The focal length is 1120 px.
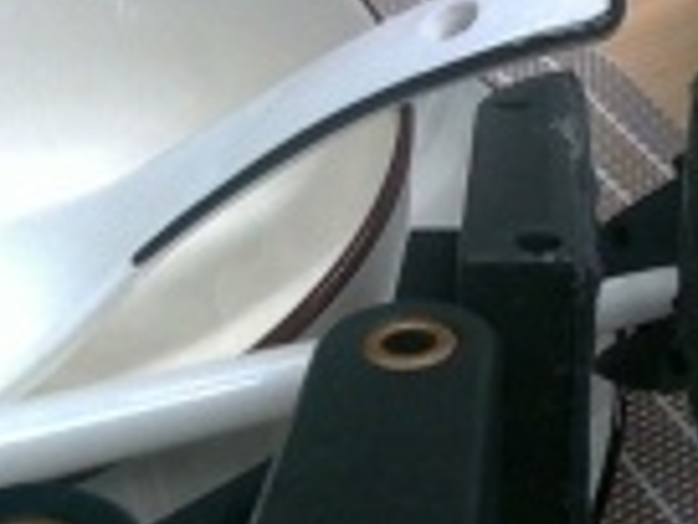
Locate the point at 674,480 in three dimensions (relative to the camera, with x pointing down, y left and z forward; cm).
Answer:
(3.6, -5.4, 18.1)

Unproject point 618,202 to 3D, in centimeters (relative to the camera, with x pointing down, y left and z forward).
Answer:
(-1.2, -5.6, 22.6)

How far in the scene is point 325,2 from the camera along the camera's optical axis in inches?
6.30

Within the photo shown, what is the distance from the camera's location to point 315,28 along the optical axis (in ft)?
0.53

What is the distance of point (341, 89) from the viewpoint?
13.9cm

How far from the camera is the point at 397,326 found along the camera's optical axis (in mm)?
73

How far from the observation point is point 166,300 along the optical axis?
0.535 ft

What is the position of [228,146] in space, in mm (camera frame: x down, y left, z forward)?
(-15, 15, 147)

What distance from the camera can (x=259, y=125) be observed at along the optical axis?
145 millimetres

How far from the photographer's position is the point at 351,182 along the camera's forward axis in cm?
15.8

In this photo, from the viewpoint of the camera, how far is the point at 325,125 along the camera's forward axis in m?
0.14

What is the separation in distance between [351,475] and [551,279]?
22mm

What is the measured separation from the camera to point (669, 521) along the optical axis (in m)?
0.18
